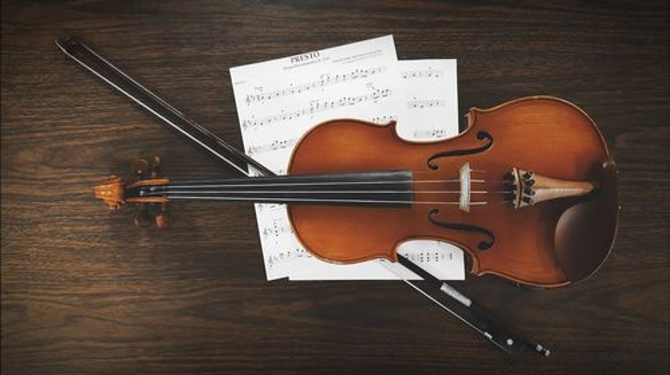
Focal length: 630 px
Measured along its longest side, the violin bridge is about 4.9 cm.
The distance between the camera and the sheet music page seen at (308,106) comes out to 78.2 cm.
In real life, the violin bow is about 71.8 cm long.
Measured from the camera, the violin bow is 76.3 cm away.
